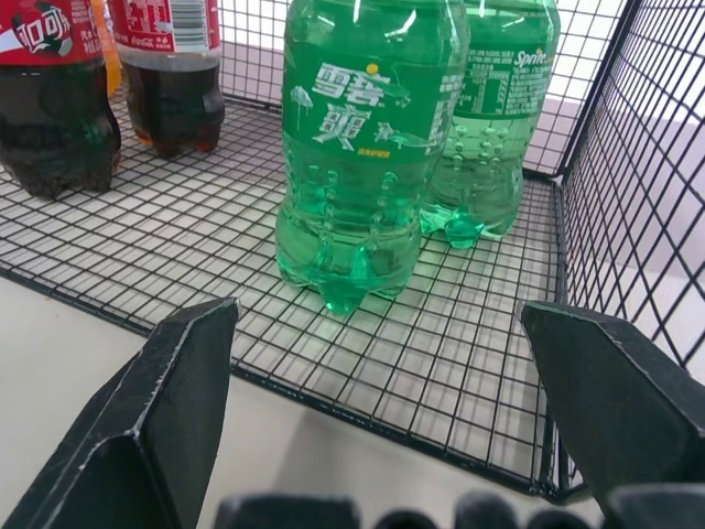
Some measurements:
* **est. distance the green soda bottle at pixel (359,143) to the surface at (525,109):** 10.4 cm.
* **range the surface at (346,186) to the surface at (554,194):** 21.2 cm.
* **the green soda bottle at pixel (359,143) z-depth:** 14.6 cm.
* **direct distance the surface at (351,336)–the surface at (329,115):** 9.2 cm.
